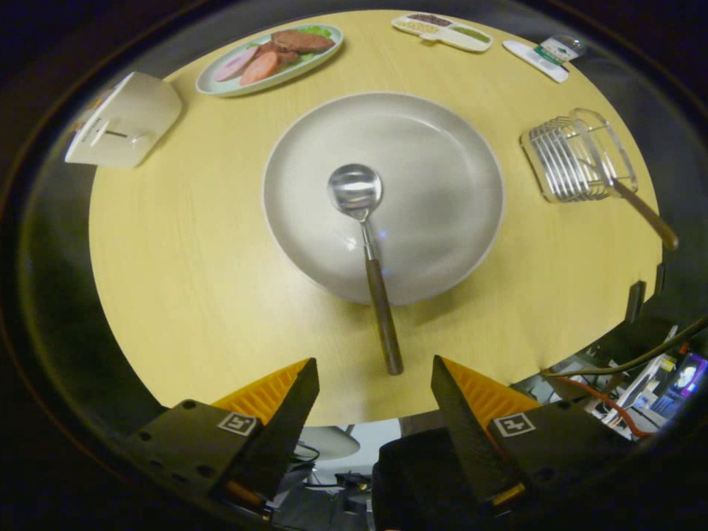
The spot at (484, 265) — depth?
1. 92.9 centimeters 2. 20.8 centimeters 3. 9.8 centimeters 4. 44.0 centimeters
2
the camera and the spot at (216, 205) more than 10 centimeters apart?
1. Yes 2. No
1
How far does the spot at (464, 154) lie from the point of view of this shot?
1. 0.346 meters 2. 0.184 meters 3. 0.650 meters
2
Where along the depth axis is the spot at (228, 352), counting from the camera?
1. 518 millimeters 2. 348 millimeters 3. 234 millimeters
3
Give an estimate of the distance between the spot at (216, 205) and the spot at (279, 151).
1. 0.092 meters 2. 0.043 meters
1
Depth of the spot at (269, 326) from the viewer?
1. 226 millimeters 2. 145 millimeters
1
